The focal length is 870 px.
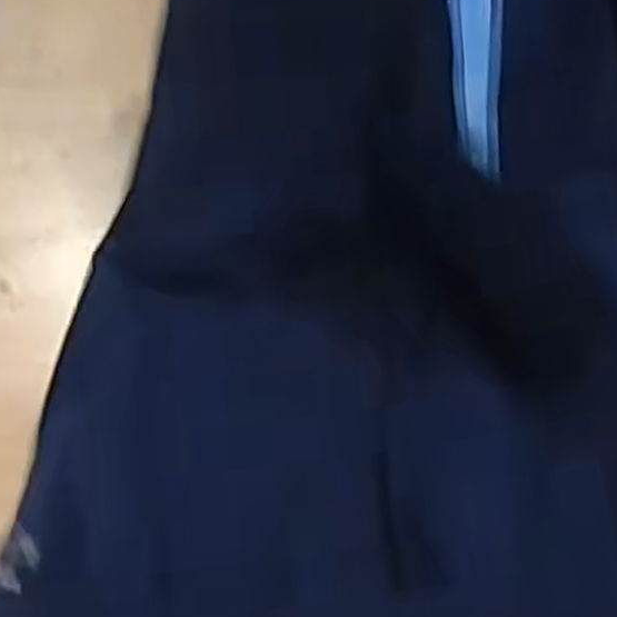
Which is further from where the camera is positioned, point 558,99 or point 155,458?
point 558,99

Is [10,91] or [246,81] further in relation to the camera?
[10,91]

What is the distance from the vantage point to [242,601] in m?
0.37

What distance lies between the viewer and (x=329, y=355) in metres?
0.46

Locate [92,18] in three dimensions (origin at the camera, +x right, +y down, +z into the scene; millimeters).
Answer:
(-148, -199, 640)

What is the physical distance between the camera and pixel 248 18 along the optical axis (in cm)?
45.4

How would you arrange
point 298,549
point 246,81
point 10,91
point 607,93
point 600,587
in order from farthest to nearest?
point 10,91
point 607,93
point 246,81
point 298,549
point 600,587

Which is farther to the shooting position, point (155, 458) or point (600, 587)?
point (155, 458)

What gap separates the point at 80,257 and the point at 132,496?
17.8 centimetres

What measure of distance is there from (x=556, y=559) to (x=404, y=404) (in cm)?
11.6

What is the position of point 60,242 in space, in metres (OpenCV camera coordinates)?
(-0.145, -0.037, 0.532)

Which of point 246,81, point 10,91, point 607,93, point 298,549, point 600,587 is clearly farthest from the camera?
point 10,91

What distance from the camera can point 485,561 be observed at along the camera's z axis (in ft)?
1.21

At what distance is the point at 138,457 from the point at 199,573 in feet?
0.22

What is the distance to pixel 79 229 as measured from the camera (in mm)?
537

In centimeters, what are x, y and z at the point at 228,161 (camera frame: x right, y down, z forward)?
(-4.1, -7.6, 47.1)

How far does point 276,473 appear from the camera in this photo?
42.0cm

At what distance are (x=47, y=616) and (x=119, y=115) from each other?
340 millimetres

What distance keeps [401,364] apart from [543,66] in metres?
0.22

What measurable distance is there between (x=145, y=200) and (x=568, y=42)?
0.27 metres

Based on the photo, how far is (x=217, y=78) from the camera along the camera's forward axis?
0.46 meters

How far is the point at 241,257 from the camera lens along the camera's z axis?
1.559ft

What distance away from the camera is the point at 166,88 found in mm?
486
